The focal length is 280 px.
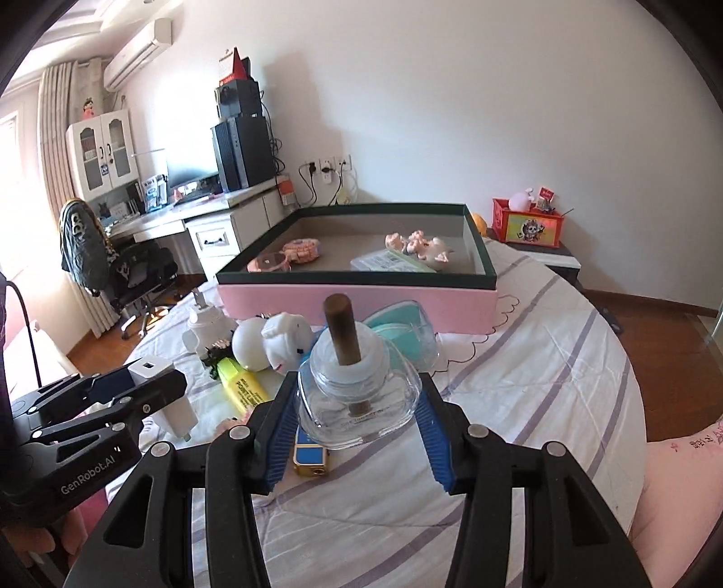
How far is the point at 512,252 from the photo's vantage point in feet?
1.174

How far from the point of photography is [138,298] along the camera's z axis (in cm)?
140.6

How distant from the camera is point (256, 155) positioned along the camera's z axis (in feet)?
3.835

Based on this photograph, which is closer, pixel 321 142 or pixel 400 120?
pixel 400 120

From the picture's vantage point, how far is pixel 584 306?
0.238 metres

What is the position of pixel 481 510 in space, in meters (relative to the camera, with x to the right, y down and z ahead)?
(0.027, 0.044, 0.045)

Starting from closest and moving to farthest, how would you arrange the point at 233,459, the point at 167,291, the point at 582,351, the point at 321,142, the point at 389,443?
1. the point at 233,459
2. the point at 389,443
3. the point at 582,351
4. the point at 321,142
5. the point at 167,291

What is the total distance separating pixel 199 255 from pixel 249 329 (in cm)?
122.8

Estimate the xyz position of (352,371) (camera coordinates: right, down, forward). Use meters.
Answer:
(-0.001, 0.018, 0.081)

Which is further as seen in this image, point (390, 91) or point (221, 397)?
point (390, 91)

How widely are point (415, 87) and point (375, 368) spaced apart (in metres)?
1.434

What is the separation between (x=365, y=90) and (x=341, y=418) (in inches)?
57.82

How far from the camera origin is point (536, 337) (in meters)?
0.216

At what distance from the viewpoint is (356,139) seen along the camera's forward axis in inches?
47.93

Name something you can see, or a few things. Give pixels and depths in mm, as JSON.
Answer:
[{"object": "brown wick stick", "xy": [341, 330], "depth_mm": 73}]

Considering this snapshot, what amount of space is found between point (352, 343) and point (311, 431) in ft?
0.171

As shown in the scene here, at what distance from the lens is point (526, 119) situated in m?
0.922

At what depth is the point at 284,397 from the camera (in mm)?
94
